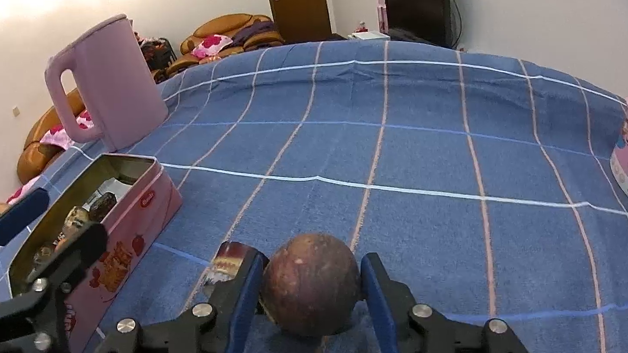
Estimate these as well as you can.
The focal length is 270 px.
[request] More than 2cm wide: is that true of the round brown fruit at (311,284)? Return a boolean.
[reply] True
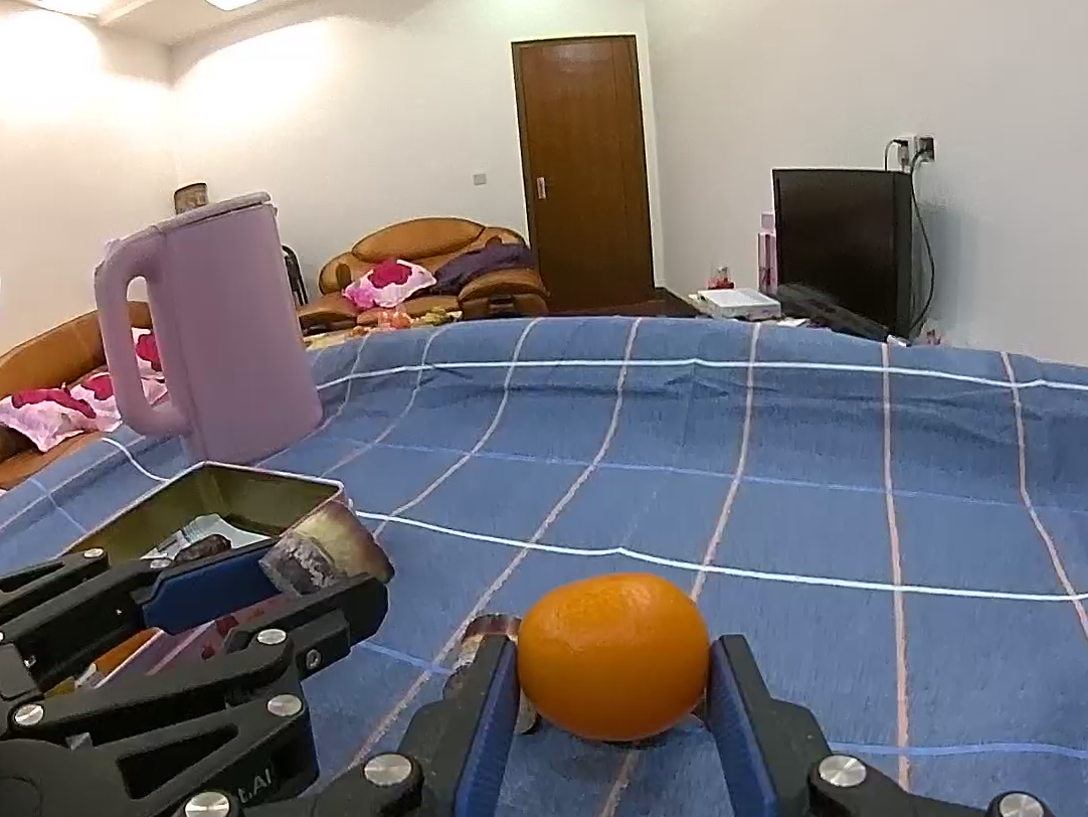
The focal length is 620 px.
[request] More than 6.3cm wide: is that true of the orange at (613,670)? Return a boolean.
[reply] False
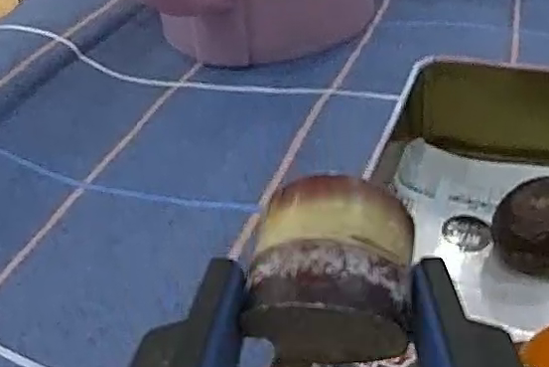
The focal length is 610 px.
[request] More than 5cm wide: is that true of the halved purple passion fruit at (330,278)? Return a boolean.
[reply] False
